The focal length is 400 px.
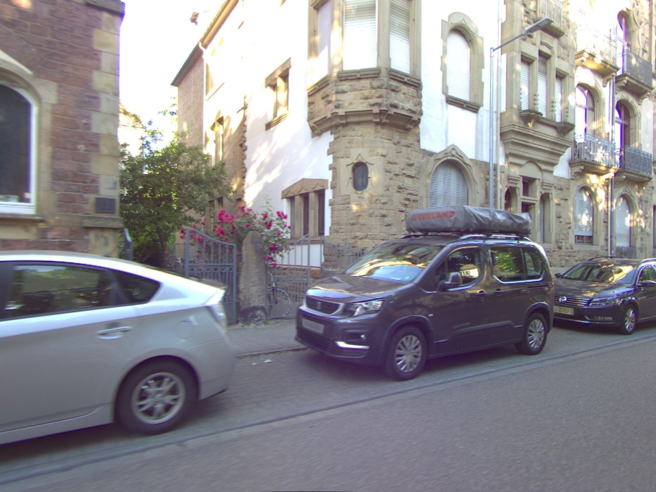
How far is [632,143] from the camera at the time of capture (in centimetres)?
1798

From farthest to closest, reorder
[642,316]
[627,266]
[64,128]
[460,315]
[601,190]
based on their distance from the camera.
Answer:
[601,190]
[642,316]
[627,266]
[64,128]
[460,315]

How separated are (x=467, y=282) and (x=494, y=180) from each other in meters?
7.70

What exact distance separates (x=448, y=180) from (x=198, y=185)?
890cm

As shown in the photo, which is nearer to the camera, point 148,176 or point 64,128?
point 64,128

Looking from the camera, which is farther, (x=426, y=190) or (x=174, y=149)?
(x=174, y=149)

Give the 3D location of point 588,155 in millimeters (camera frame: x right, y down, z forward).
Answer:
(9347, -3123, 15017)

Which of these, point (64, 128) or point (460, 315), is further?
point (64, 128)

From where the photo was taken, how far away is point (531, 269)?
22.0 feet

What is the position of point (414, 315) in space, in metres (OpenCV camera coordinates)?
(1.08, 0.84, 5.10)

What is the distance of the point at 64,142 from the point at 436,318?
6087 mm

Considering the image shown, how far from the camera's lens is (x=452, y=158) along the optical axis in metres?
11.5

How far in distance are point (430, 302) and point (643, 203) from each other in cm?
1856

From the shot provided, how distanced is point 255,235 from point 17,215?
386 cm

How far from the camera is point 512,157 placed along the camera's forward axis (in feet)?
42.4

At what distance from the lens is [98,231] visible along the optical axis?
6383 millimetres

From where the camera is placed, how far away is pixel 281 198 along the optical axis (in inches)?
490

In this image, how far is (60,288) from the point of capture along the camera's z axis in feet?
12.7

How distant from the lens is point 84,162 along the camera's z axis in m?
6.27

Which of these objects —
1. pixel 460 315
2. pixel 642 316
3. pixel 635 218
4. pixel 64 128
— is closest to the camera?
pixel 460 315

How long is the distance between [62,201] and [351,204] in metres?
6.03

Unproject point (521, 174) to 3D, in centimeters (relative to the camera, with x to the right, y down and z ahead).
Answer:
(635, -226, 1364)

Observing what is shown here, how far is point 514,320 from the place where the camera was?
6252mm
